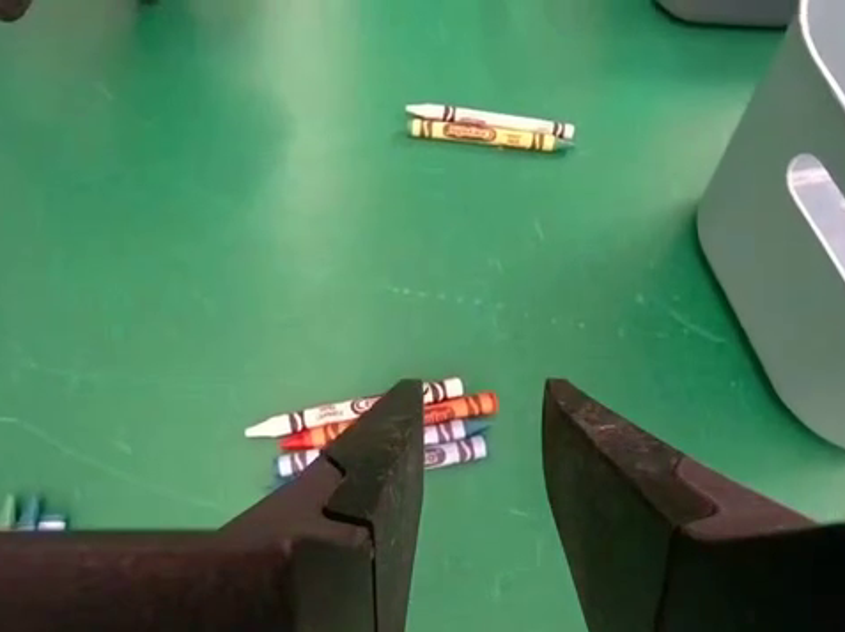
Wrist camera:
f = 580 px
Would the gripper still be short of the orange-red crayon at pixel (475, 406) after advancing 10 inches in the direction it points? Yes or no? No.
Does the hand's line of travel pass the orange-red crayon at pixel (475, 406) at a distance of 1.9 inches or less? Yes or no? No.
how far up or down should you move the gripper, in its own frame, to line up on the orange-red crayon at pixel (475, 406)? Down: 2.7 inches.
